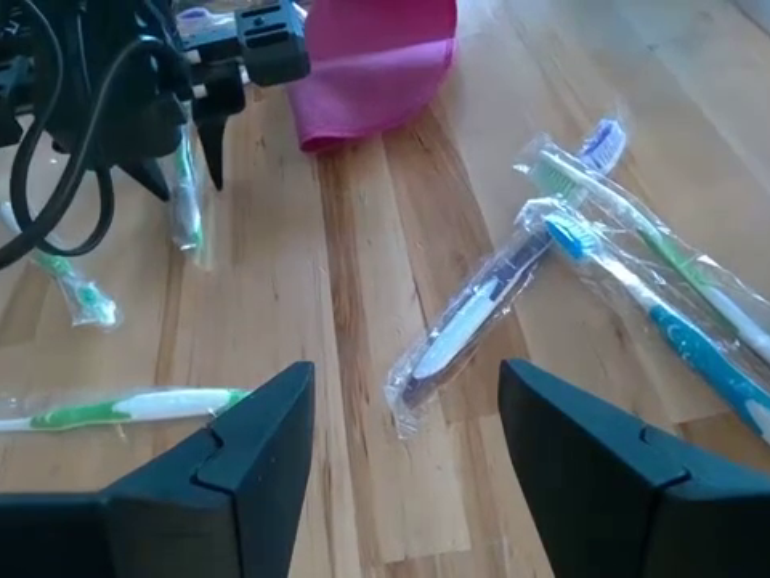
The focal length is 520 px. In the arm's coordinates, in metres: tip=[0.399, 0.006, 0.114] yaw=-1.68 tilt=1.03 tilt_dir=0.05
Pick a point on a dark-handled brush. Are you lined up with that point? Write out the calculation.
Dark-handled brush: pixel (472, 321)
Going straight down, the gripper lands at: (471, 515)
Gap right in the picture ~ 0.010 m
Gap up in the picture ~ 0.083 m
Picture right, in the arm's axes = (cos(yaw), sin(yaw)) = (cos(-1.68), sin(-1.68)) = (-0.109, -0.994)
Picture up, in the arm's axes = (-sin(yaw), cos(yaw)) = (0.994, -0.109)
Move = gap right * picture right + gap up * picture up = 0.010 * (-0.109, -0.994) + 0.083 * (0.994, -0.109) = (0.081, -0.019) m
Goal = tip + move = (0.399, 0.006) + (0.081, -0.019) = (0.480, -0.013) m
Length of the move = sqrt(0.081**2 + (-0.019)**2) = 0.083 m
Lined up (within 0.02 m)? 0.083 >= 0.02, so no
